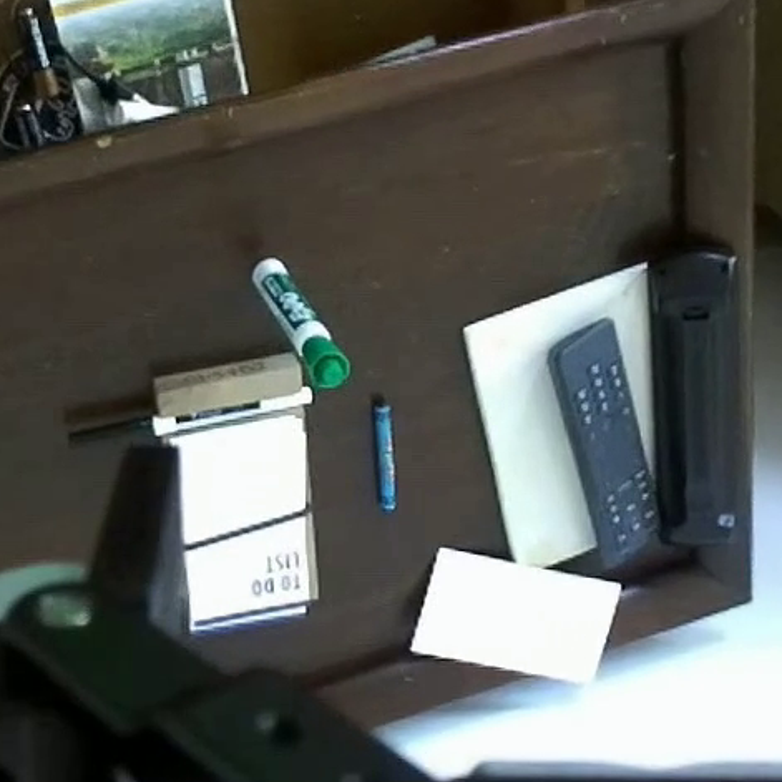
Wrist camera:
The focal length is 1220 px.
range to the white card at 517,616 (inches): 31.1
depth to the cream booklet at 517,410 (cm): 72.9
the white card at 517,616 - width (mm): 72
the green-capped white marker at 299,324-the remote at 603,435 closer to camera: green-capped white marker
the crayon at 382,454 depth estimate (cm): 72.1
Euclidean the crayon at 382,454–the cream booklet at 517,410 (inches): 3.4
